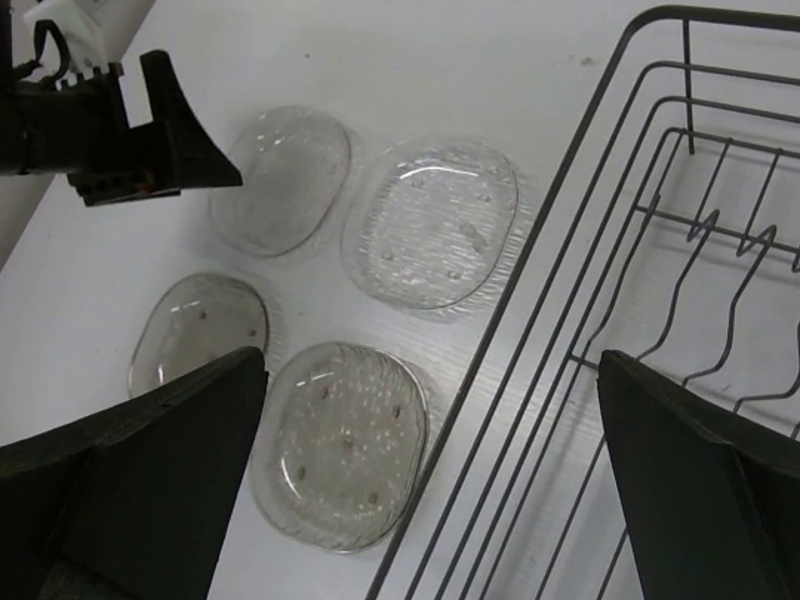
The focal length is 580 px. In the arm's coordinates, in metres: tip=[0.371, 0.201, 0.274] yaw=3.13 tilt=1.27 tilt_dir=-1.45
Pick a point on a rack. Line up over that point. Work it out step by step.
Rack: at (720, 236)
Going straight down, the gripper lands at: (594, 453)
Error right in the picture ~ 0.093 m
Error up in the picture ~ 0.134 m
Picture right, in the arm's axes = (cos(yaw), sin(yaw)) = (cos(3.13), sin(3.13)) = (-1.000, 0.012)
Picture up, in the arm's axes = (-sin(yaw), cos(yaw)) = (-0.012, -1.000)
Move = error right * picture right + error up * picture up = 0.093 * (-1.000, 0.012) + 0.134 * (-0.012, -1.000) = (-0.095, -0.133) m
New position = tip + move = (0.371, 0.201) + (-0.095, -0.133) = (0.276, 0.068) m
Distance to move = sqrt((-0.095)**2 + (-0.133)**2) = 0.163 m
Already lined up (within 0.02 m)? 0.163 >= 0.02, so no
